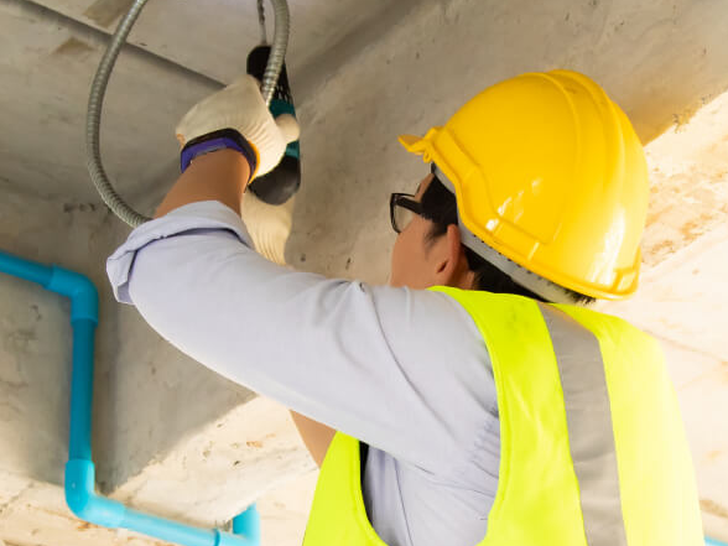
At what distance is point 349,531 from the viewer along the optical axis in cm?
161

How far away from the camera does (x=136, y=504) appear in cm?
269

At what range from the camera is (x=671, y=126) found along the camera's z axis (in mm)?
1903

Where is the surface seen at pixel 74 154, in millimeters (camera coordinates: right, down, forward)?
(-477, -198, 2812)

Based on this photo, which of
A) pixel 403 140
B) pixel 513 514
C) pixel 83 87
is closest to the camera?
pixel 513 514

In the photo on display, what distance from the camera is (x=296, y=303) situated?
1.61m

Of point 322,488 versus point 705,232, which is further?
point 705,232

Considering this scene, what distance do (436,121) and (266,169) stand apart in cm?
26

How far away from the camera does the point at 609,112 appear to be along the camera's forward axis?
6.20 ft

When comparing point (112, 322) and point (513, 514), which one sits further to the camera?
point (112, 322)

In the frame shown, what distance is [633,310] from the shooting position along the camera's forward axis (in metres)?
2.63

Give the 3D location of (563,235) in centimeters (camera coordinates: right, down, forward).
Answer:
(23, -4, 188)

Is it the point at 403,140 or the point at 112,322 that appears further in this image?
the point at 112,322

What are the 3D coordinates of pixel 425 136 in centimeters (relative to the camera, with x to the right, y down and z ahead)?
(8, -17, 210)

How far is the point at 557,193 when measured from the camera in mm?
1845

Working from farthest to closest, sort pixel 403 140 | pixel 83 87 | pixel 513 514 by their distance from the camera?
pixel 83 87, pixel 403 140, pixel 513 514

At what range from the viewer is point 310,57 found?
2.58 metres

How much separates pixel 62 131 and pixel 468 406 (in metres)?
1.37

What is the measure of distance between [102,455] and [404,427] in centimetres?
121

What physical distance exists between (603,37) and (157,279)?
0.67 metres

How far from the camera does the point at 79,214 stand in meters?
2.91

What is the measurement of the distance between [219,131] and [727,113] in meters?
0.61

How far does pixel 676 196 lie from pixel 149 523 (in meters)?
1.08
